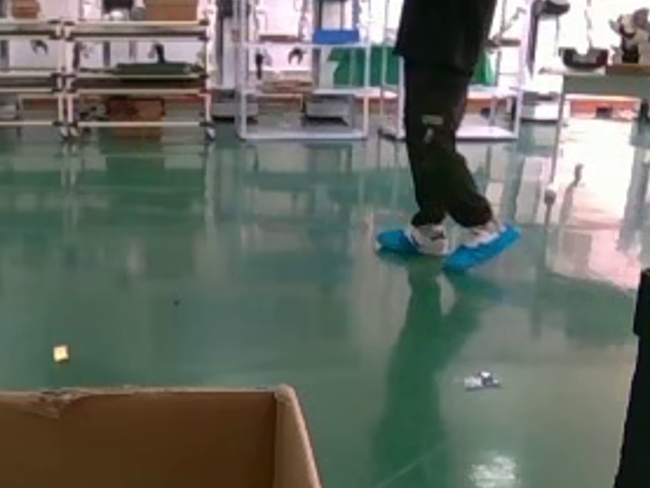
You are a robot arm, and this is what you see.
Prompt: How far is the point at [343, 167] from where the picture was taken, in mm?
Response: Around 5829 mm

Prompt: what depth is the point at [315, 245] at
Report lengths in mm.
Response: Around 4229 mm

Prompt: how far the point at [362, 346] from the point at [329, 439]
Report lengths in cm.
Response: Around 68.6 cm

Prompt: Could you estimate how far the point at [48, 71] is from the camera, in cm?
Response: Around 647.4 cm

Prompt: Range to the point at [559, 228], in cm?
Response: Around 468.6 cm

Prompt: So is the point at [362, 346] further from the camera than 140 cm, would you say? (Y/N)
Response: Y

